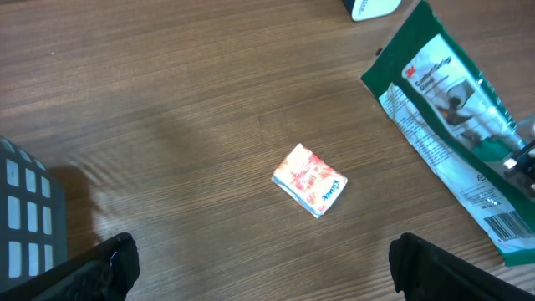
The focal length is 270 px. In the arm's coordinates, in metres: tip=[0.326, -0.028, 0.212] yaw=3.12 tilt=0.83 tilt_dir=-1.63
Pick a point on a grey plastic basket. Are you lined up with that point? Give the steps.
Grey plastic basket: at (32, 196)
Going straight down, the gripper lands at: (257, 253)
Offset right in the picture ~ -0.215 m
Offset up in the picture ~ 0.046 m
Picture right, in the arm's axes = (cos(yaw), sin(yaw)) = (cos(3.12), sin(3.12)) = (-1.000, 0.022)
Picture up, in the arm's axes = (-sin(yaw), cos(yaw)) = (-0.022, -1.000)
Move = offset right * picture right + offset up * picture up = -0.215 * (-1.000, 0.022) + 0.046 * (-0.022, -1.000) = (0.214, -0.051) m
Goal = tip + move = (0.326, -0.028) + (0.214, -0.051) = (0.540, -0.079) m
Distance to move = sqrt(0.214**2 + (-0.051)**2) = 0.220 m
Lined up (within 0.02 m)? 0.220 >= 0.02, so no
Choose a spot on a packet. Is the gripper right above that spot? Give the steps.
Packet: at (430, 87)
Going straight down, the gripper lands at: (257, 253)
Offset right in the picture ~ 0.175 m
Offset up in the picture ~ 0.164 m
Picture right, in the arm's axes = (cos(yaw), sin(yaw)) = (cos(3.12), sin(3.12)) = (-1.000, 0.022)
Picture up, in the arm's axes = (-sin(yaw), cos(yaw)) = (-0.022, -1.000)
Move = offset right * picture right + offset up * picture up = 0.175 * (-1.000, 0.022) + 0.164 * (-0.022, -1.000) = (-0.179, -0.160) m
Goal = tip + move = (0.326, -0.028) + (-0.179, -0.160) = (0.147, -0.188) m
Distance to move = sqrt((-0.179)**2 + (-0.160)**2) = 0.240 m
Lined up (within 0.02 m)? 0.240 >= 0.02, so no
